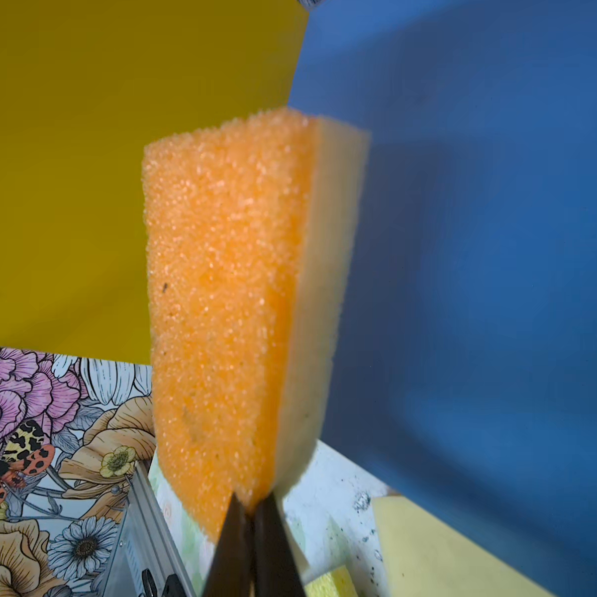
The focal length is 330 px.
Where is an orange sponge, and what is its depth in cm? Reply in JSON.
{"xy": [253, 187], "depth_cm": 7.0}
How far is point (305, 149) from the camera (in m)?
0.062
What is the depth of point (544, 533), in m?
0.074
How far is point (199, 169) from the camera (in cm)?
8.5
